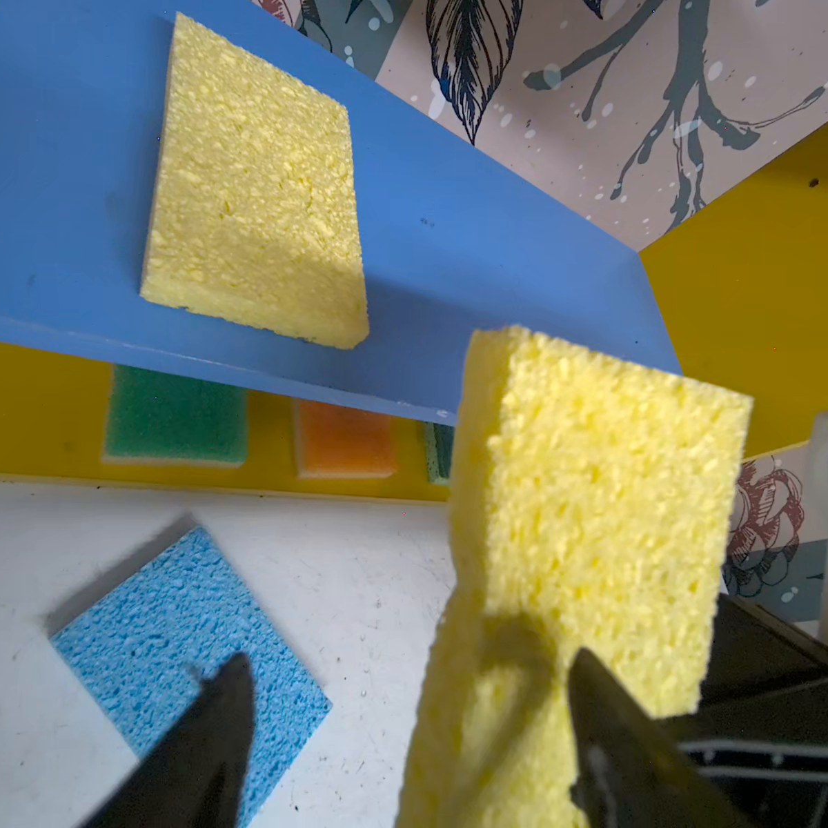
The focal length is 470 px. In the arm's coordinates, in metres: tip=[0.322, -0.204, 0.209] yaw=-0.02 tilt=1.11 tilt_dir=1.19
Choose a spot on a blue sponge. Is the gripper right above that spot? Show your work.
Blue sponge: pixel (165, 628)
Where the gripper would land: (292, 681)
Offset right in the image ≈ -0.012 m
Offset up in the image ≈ 0.024 m
Image right, in the arm's axes = (cos(yaw), sin(yaw)) = (cos(-0.02), sin(-0.02)) = (1.000, -0.020)
Image up, in the arm's axes = (-sin(yaw), cos(yaw)) = (0.020, 1.000)
Move = offset right · image right + offset up · image up = -0.012 · (1.000, -0.020) + 0.024 · (0.020, 1.000) = (-0.012, 0.024) m
Target = tip + move = (0.322, -0.204) + (-0.012, 0.024) = (0.310, -0.180) m
Distance to move = √((-0.012)² + 0.024²) = 0.027 m
Lined up (within 0.02 m)? 0.027 ≥ 0.02, so no
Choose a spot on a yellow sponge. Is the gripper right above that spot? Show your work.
Yellow sponge: pixel (598, 450)
Where the gripper would land: (292, 681)
Offset right in the image ≈ 0.026 m
Offset up in the image ≈ 0.040 m
Image right, in the arm's axes = (cos(yaw), sin(yaw)) = (cos(-0.02), sin(-0.02)) = (1.000, -0.020)
Image up, in the arm's axes = (-sin(yaw), cos(yaw)) = (0.020, 1.000)
Move = offset right · image right + offset up · image up = 0.026 · (1.000, -0.020) + 0.040 · (0.020, 1.000) = (0.027, 0.039) m
Target = tip + move = (0.322, -0.204) + (0.027, 0.039) = (0.349, -0.165) m
Distance to move = √(0.027² + 0.039²) = 0.047 m
Lined up (within 0.02 m)? 0.047 ≥ 0.02, so no
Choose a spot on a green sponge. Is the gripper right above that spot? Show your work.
Green sponge: pixel (174, 418)
Where the gripper would land: (292, 681)
Offset right in the image ≈ -0.035 m
Offset up in the image ≈ 0.116 m
Image right, in the arm's axes = (cos(yaw), sin(yaw)) = (cos(-0.02), sin(-0.02)) = (1.000, -0.020)
Image up, in the arm's axes = (-sin(yaw), cos(yaw)) = (0.020, 1.000)
Move = offset right · image right + offset up · image up = -0.035 · (1.000, -0.020) + 0.116 · (0.020, 1.000) = (-0.033, 0.117) m
Target = tip + move = (0.322, -0.204) + (-0.033, 0.117) = (0.289, -0.087) m
Distance to move = √((-0.033)² + 0.117²) = 0.122 m
Lined up (within 0.02 m)? 0.122 ≥ 0.02, so no
